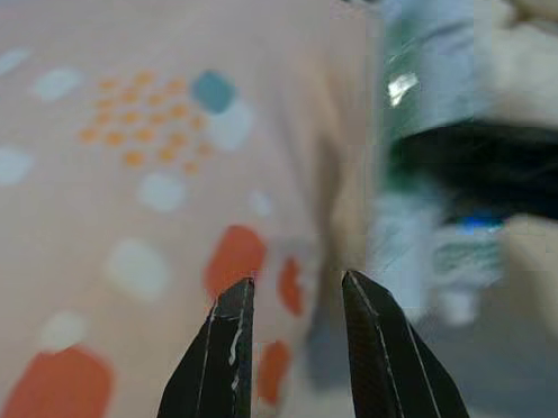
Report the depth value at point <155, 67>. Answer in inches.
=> Approx. 8.0in.
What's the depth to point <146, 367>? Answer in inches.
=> Approx. 4.9in.
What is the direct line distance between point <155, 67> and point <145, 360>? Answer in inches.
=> Approx. 5.2in.
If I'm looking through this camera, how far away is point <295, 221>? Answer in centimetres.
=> Approx. 19.2cm.
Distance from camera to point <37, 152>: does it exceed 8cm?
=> Yes.
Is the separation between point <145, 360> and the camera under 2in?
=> No.
